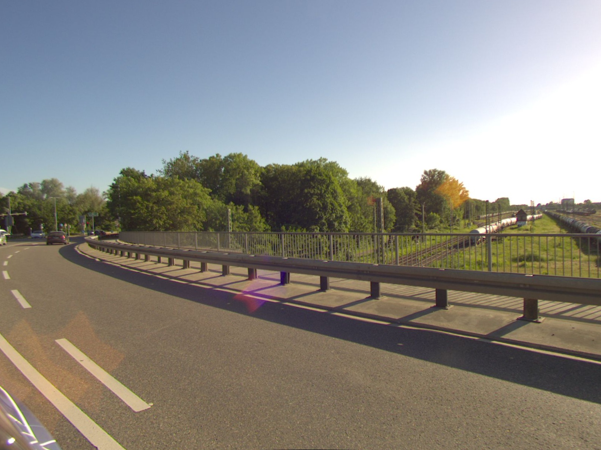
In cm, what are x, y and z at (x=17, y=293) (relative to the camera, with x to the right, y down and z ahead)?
(-691, 162, 942)

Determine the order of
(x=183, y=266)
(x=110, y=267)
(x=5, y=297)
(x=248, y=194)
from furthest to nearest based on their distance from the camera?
(x=248, y=194) > (x=110, y=267) > (x=183, y=266) > (x=5, y=297)

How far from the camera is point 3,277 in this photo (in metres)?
12.8

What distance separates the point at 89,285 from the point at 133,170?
7516 centimetres

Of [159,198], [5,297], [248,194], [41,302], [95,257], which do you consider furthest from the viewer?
[248,194]

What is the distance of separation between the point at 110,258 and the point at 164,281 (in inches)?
408

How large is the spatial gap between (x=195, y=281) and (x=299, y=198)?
68712 mm

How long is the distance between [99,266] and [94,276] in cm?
444

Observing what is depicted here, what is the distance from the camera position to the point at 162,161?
265 ft

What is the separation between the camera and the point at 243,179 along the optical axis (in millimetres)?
77747

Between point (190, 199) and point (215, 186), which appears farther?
point (215, 186)

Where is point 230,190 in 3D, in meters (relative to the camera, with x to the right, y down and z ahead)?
(-14.55, -6.96, 78.01)

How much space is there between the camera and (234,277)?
10548 millimetres

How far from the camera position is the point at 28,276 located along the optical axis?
1293 centimetres

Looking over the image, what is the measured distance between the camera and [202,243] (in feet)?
58.8

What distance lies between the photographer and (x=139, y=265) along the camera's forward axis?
50.5 feet

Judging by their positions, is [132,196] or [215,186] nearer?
[132,196]

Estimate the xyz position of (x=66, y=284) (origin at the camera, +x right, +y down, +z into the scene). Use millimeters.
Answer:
(-6661, 1640, 10928)

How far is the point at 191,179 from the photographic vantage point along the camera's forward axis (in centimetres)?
7883

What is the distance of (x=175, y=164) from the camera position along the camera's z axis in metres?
80.9

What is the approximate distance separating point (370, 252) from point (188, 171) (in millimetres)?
73050

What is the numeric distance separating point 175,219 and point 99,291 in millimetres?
48355

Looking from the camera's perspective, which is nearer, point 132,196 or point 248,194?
point 132,196
